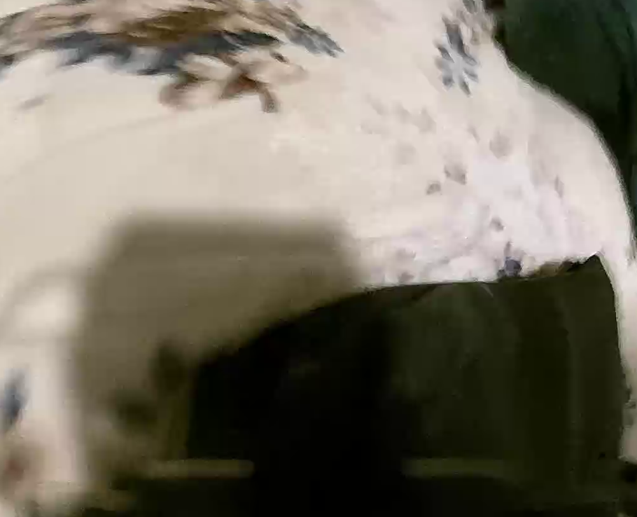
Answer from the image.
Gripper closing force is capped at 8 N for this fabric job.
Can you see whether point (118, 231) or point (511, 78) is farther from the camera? point (511, 78)
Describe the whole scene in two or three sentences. Pale fabric with a floral pattern in brown, blue and grey fills most of the upper and left part of the view. A large dark area, almost black in places, covers the lower middle and right, and there is more dark green at the top right.
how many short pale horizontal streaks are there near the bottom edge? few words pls Two streaks
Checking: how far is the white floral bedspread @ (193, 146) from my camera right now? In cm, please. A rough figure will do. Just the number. 16
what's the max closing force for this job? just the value 8 N
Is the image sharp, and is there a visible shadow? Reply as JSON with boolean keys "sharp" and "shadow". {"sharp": false, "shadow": true}
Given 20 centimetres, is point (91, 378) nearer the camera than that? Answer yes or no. Yes.
